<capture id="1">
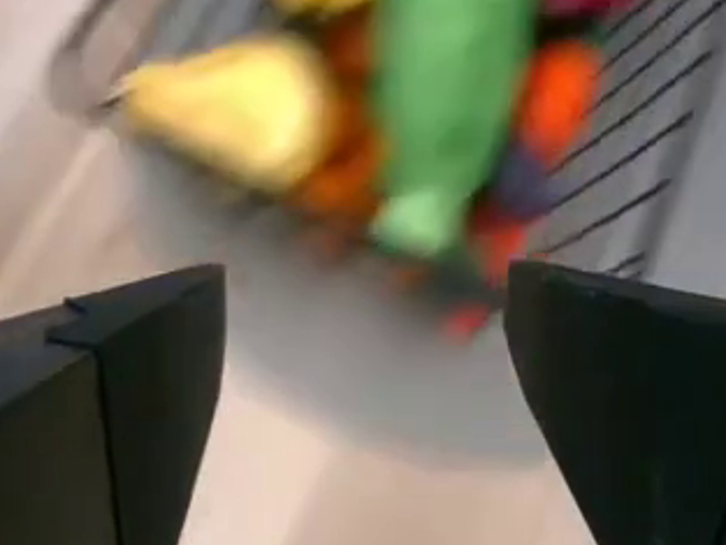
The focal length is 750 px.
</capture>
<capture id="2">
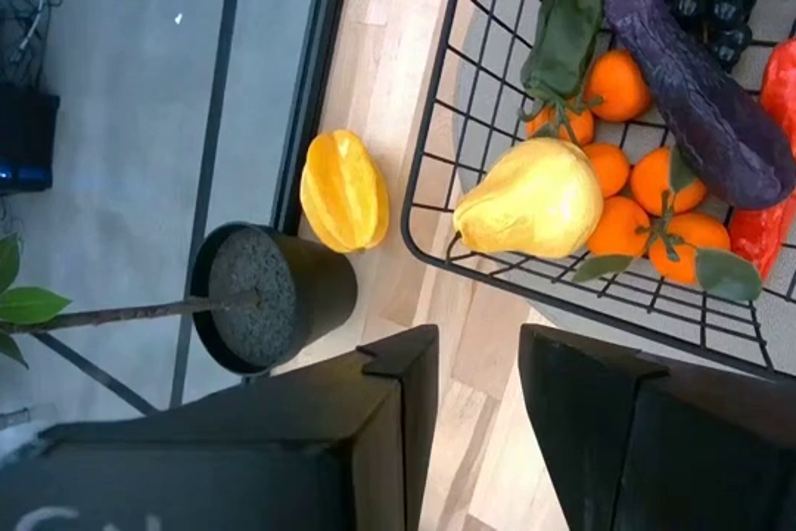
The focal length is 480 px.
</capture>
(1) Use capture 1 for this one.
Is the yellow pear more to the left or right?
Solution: left
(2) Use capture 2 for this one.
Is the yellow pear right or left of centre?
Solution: right
